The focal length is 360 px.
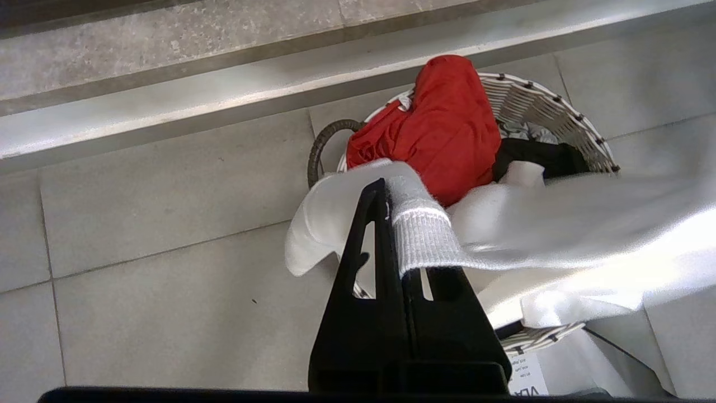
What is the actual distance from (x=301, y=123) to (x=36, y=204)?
0.581m

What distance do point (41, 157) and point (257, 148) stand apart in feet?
1.440

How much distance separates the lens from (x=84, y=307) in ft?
2.370

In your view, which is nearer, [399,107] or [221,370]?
[399,107]

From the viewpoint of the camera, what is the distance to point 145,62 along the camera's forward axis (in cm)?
54.6

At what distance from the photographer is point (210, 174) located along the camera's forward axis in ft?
2.573

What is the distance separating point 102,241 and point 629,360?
3.224 feet

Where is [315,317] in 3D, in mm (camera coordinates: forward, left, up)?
(734, 87, -224)

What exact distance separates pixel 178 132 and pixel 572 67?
0.931 metres

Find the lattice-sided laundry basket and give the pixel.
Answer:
[550,107]

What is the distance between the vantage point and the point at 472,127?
0.435 metres

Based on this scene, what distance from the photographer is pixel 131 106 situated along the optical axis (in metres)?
0.650

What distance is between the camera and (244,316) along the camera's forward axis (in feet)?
2.401

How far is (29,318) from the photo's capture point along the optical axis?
0.715 meters

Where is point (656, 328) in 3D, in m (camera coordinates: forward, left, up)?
(0.769, -0.639, -0.262)

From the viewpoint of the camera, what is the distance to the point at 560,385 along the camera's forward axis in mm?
524

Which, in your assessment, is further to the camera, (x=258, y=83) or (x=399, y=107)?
(x=258, y=83)
